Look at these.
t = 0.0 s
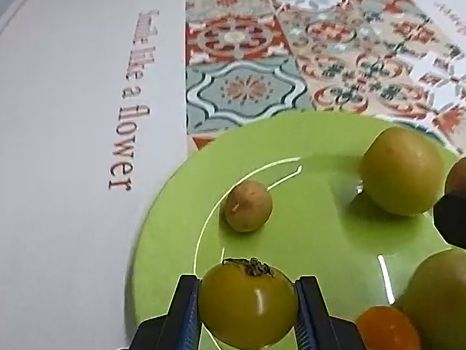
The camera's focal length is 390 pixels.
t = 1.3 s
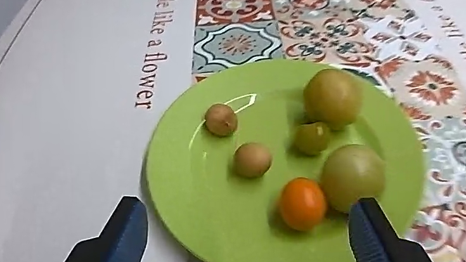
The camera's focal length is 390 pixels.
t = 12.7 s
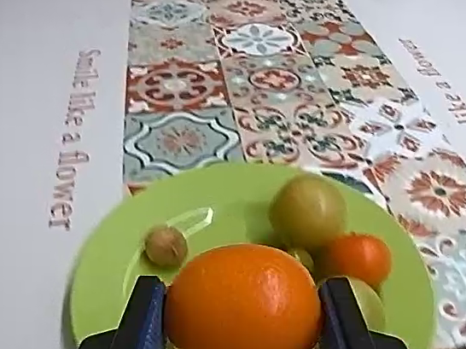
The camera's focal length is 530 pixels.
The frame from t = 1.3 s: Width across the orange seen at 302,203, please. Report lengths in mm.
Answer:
Looks like 34 millimeters.
